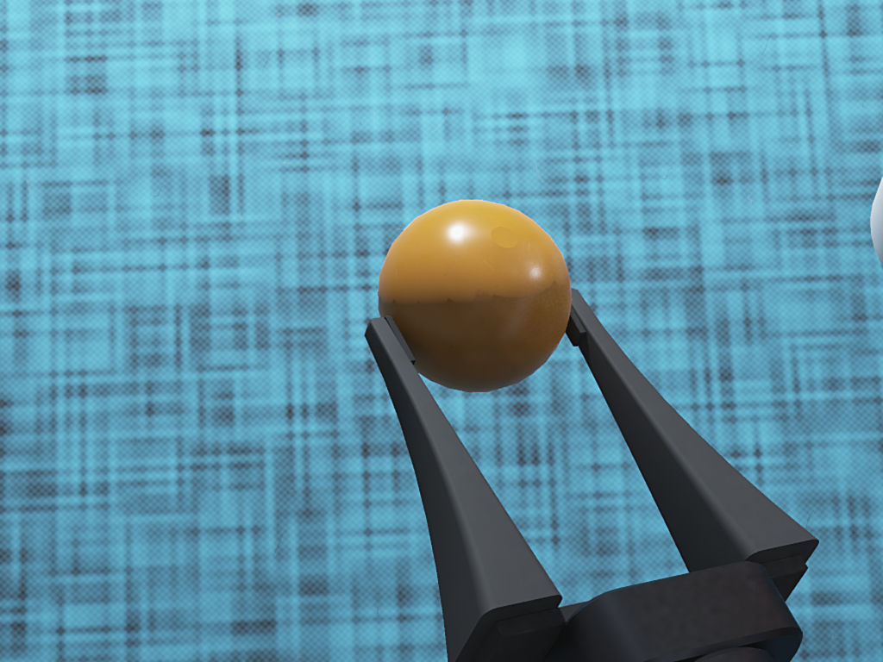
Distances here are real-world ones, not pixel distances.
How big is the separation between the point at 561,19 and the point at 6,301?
0.241m

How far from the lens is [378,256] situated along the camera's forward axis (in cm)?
117.4

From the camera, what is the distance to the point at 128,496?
1140 millimetres

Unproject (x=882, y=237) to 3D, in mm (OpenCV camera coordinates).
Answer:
(164, -35, 1155)

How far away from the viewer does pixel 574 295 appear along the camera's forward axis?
1.011 metres

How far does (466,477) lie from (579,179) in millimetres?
274

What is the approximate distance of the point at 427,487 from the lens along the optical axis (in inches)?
37.17

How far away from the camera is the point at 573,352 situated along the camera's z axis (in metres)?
1.161

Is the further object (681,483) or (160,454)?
(160,454)

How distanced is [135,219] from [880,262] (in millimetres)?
281

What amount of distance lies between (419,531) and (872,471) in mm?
168

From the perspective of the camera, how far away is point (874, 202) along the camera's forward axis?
45.97 inches

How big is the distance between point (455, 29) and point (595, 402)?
0.161 metres

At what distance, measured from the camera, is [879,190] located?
1.157 meters

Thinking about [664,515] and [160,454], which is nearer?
[664,515]

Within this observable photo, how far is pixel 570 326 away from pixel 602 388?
0.023 metres

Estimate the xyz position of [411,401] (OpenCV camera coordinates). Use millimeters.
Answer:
(-9, 22, 954)

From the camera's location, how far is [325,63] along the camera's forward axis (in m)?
1.201

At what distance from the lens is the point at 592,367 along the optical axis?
1.002m

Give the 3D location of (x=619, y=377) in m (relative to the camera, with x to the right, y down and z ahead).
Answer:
(0.057, 0.015, 0.989)

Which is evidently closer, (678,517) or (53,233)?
(678,517)
